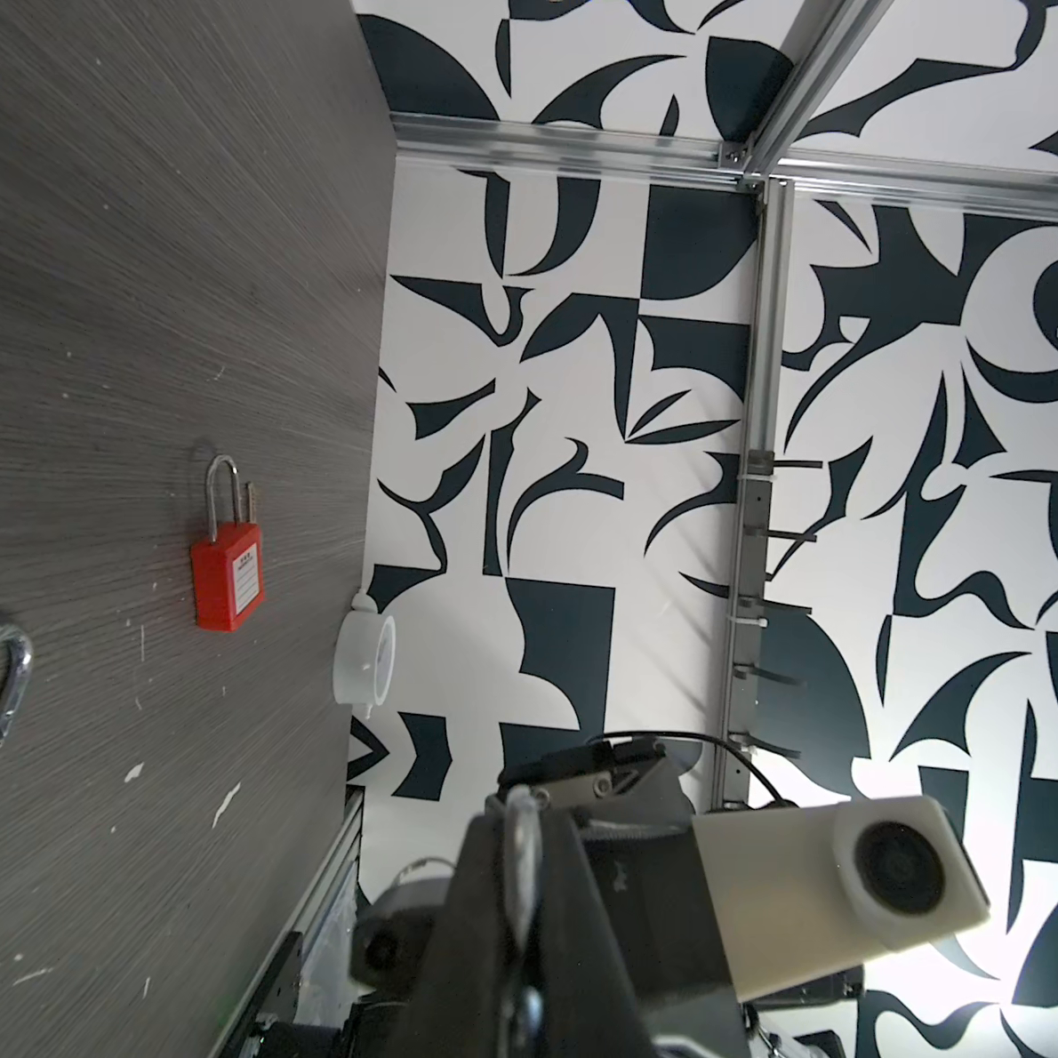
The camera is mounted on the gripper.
(1) If a tape measure were stretched from the red padlock to the shackle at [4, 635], which way would it unroll in the image, right or left?
Solution: left
(2) As the camera sees it, on which side, right or left, is the red padlock free to be touched without a sideways swipe also catching the shackle?
Solution: right
(3) Does the shackle fall short of being as close to the camera as the red padlock?
Solution: no
(4) In a camera frame with z pointing forward, is the z-offset from the red padlock to the shackle positive or negative?
Solution: negative
